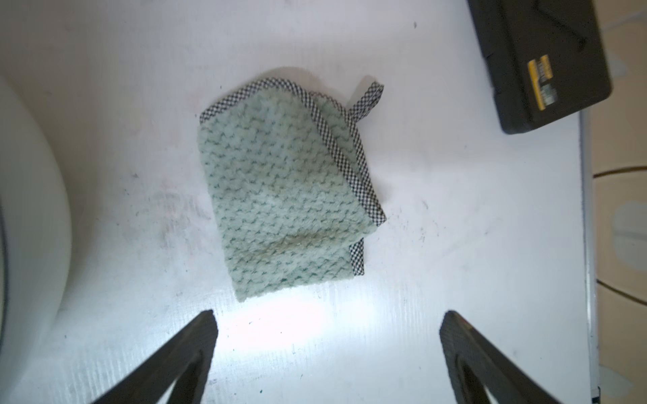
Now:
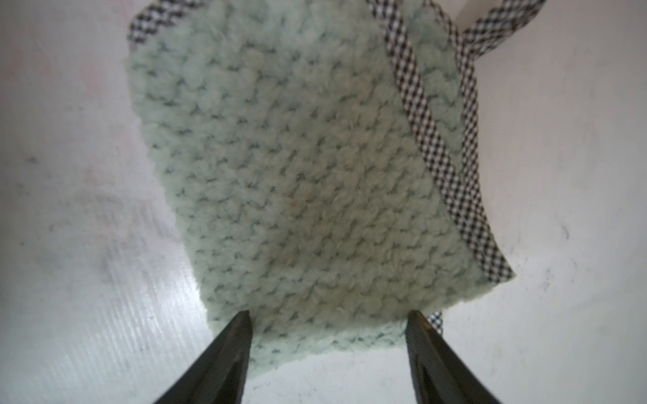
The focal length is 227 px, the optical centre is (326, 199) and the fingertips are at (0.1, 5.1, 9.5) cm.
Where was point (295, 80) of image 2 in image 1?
[273, 132]
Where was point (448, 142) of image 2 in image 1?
[348, 157]
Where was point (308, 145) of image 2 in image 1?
[280, 160]
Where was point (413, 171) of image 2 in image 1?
[332, 172]
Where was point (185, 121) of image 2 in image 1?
[223, 151]
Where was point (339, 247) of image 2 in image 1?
[298, 213]
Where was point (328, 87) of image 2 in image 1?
[287, 134]
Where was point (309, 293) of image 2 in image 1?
[283, 240]
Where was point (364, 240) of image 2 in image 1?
[311, 209]
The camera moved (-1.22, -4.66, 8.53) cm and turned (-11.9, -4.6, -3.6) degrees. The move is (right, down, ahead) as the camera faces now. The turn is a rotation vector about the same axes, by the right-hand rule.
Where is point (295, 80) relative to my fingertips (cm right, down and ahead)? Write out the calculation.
In image 1: (273, 132)
Lens distortion: small
Corrected for the turn = (273, 132) rotated by (11.9, 4.6, 3.6) degrees = (294, 75)
Shift in y = 75 − 80 = -5 px, too small to triangulate
Depth ≈ 7.9 cm
Right of the camera ≈ -1.1 cm
Down from the camera ≈ -3.9 cm
Offset = (right, down, depth) − fingertips = (-1.1, -3.9, 7.9) − (0.1, 5.1, 9.5) = (-1.2, -9.0, -1.6) cm
Between the fingers? no
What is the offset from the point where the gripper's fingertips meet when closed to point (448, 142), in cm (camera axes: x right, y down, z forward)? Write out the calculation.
In image 1: (348, 157)
Lens distortion: small
Corrected for the turn = (348, 157) rotated by (11.9, 4.6, 3.6) degrees = (373, 107)
Shift in x = 373 − 448 = -75 px
Pixels from centre = 373 − 326 = 47 px
Depth = (focal length × move right − pixels from centre × move ahead) / shift = (227 × (-1.22) − 47 × 8.53) / (-75) = (-276.94 − 400.91) / (-75) = -677.85 / (-75) = 9.0 cm
Right of the camera ≈ 4.9 cm
Down from the camera ≈ -2.1 cm
Offset = (right, down, depth) − fingertips = (4.9, -2.1, 9.0) − (0.1, 5.1, 9.5) = (4.8, -7.2, -0.5) cm
Between the fingers? no
